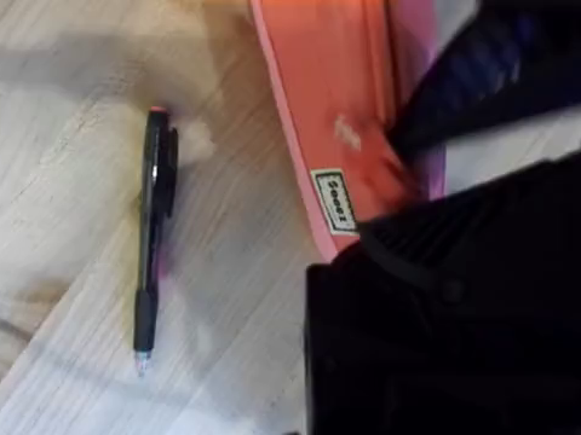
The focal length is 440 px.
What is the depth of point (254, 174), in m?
0.247
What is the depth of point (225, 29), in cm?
23.0
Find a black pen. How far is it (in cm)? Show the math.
Position in the image: (160, 151)
Edge pixels: (146, 370), (163, 109)
Span in pixels = sqrt((163 - 146)^2 + (370 - 109)^2) = 262 px
True span: about 14.4 cm
Distance = focal length * true span / span in pixels = 440 * 14.4 / 262 = 24.2 cm
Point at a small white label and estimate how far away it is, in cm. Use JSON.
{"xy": [343, 218], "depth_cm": 22.1}
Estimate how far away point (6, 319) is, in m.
0.224
